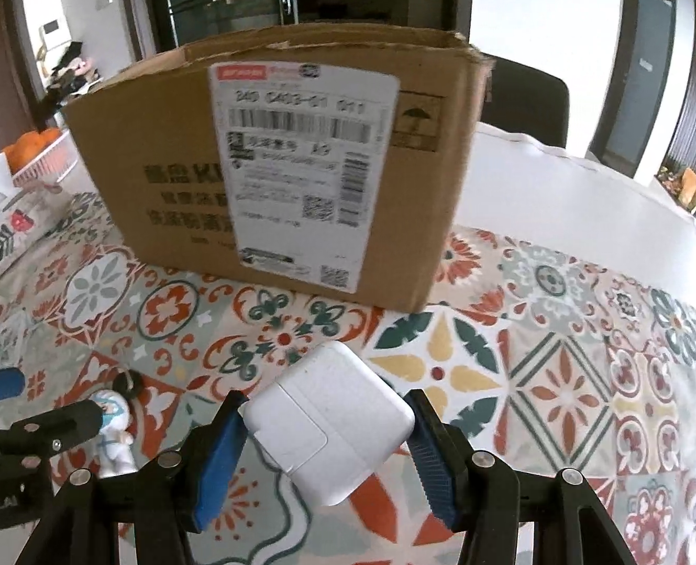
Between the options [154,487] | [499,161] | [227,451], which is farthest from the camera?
[499,161]

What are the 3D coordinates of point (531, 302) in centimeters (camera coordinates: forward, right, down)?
(21.3, 13.7, 1.2)

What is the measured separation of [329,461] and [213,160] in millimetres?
140

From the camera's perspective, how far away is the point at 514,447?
0.145 m

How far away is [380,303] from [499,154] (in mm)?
318

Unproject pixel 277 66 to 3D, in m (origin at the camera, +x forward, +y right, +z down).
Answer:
(0.100, -0.025, -0.082)

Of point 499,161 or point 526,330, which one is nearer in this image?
point 526,330

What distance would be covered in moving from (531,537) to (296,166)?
8.67 inches

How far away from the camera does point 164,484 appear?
55 millimetres

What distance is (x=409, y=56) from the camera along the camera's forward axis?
0.089 meters

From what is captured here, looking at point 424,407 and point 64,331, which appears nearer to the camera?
point 424,407

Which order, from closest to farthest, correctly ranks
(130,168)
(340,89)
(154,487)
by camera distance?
(154,487), (340,89), (130,168)

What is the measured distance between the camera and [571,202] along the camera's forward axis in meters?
0.316

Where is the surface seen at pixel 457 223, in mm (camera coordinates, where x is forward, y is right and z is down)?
(269, 96, -53)

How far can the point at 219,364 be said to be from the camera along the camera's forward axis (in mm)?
178

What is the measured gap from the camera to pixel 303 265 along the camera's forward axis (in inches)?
7.39

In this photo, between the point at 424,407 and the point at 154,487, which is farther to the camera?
the point at 424,407

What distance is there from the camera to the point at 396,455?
14.5cm

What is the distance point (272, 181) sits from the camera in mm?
145

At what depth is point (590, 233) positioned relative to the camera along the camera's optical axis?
279 millimetres

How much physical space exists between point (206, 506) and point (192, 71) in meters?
0.154

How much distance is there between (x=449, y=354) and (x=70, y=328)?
289 mm

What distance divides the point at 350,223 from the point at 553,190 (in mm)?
318
